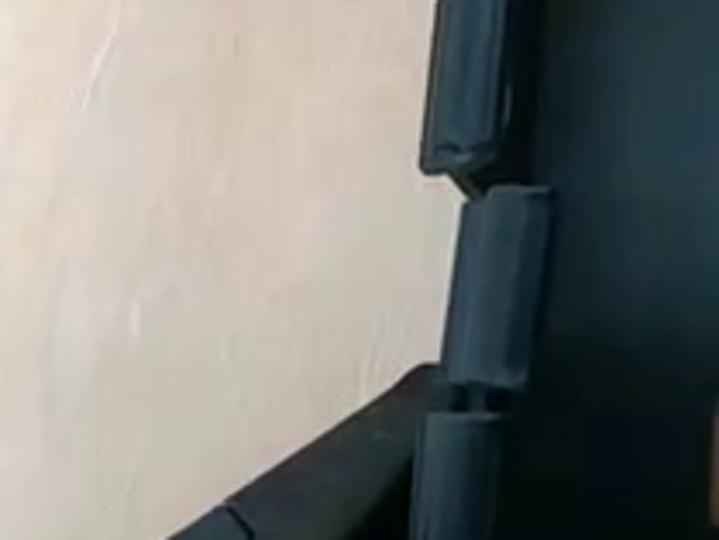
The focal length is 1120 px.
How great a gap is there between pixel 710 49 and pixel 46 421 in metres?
0.073

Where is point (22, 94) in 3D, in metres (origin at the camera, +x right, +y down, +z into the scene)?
(-0.032, -0.018, 0.121)

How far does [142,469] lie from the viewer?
11.3 centimetres

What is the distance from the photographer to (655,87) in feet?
0.338

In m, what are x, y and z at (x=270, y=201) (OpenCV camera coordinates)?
(-0.008, -0.007, 0.112)

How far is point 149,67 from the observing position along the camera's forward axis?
11.8 cm

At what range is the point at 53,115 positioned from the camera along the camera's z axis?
120 millimetres

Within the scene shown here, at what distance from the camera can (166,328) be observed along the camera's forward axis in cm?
11.4

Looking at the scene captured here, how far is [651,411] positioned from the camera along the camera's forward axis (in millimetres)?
100

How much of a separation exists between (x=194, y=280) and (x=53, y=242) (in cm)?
1.5

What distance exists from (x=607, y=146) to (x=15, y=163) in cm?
5.8

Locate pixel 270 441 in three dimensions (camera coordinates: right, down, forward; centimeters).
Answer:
(-0.8, 1.6, 11.0)

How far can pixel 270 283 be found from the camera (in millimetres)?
111

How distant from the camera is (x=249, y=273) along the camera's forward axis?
0.112m

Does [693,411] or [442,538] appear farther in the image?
[693,411]

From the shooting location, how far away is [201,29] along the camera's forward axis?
0.116m

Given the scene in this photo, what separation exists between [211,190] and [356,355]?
0.071 ft

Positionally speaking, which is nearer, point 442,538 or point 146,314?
point 442,538

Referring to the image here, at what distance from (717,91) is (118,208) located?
5.9cm

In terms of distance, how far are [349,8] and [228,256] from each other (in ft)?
0.087
